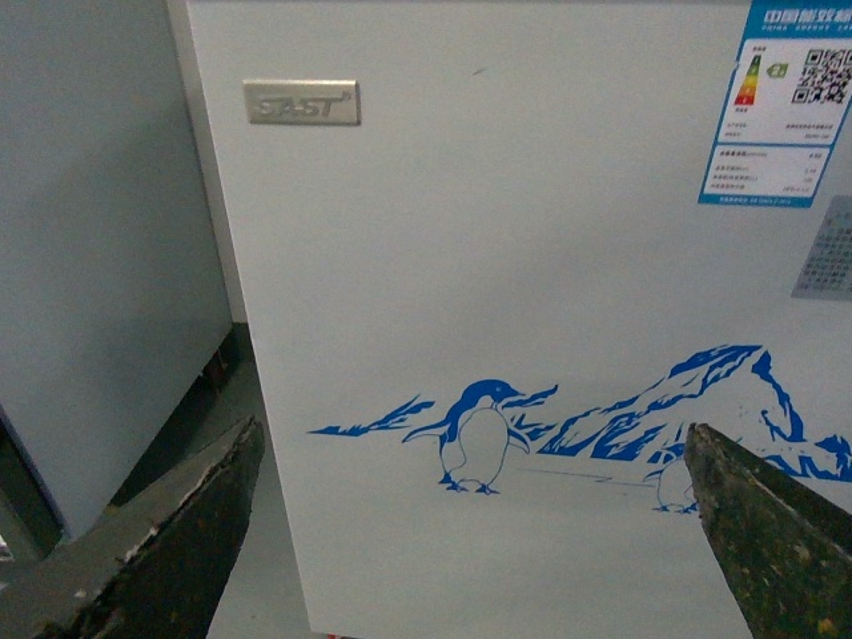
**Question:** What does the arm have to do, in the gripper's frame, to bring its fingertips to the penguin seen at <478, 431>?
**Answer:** right: 3.5 centimeters / down: 22.1 centimeters / forward: 25.5 centimeters

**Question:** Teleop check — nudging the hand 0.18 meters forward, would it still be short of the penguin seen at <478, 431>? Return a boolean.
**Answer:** true

